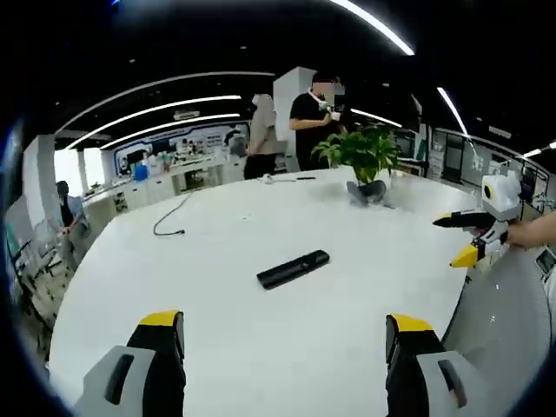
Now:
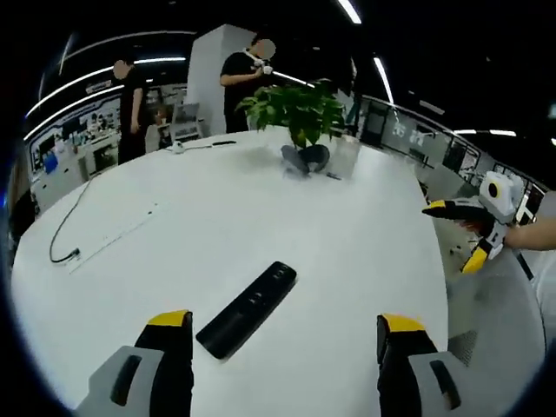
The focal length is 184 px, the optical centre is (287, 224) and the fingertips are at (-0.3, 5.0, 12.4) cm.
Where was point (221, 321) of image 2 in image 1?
[277, 270]
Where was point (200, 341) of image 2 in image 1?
[258, 277]
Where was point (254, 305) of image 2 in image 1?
[302, 268]
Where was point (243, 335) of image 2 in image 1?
[285, 280]
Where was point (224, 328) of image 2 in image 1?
[277, 274]
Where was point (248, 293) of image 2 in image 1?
[299, 261]
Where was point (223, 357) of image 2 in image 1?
[268, 288]
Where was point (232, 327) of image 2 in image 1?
[283, 275]
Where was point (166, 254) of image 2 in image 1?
[251, 240]
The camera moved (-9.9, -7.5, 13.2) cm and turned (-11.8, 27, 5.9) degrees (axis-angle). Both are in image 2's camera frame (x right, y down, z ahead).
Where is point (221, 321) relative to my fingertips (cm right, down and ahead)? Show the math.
Match in image 1: (277, 270)
Lens distortion: too large to triangulate
Depth by eye ≈ 17.0 cm
Right of the camera ≈ -7.1 cm
Down from the camera ≈ 10.6 cm
From the fingertips = (right, down, depth) − fingertips = (-7.1, 10.6, 17.0) − (-0.3, 5.0, 12.4) = (-6.8, 5.6, 4.6) cm
Between the fingers? no
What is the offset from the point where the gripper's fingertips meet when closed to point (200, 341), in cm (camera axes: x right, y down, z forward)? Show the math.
Match in image 1: (258, 277)
Lens distortion: too large to triangulate
Depth by eye ≈ 14.6 cm
Right of the camera ≈ -9.1 cm
Down from the camera ≈ 12.2 cm
From the fingertips = (right, down, depth) − fingertips = (-9.1, 12.2, 14.6) − (-0.3, 5.0, 12.4) = (-8.8, 7.2, 2.2) cm
Between the fingers? no
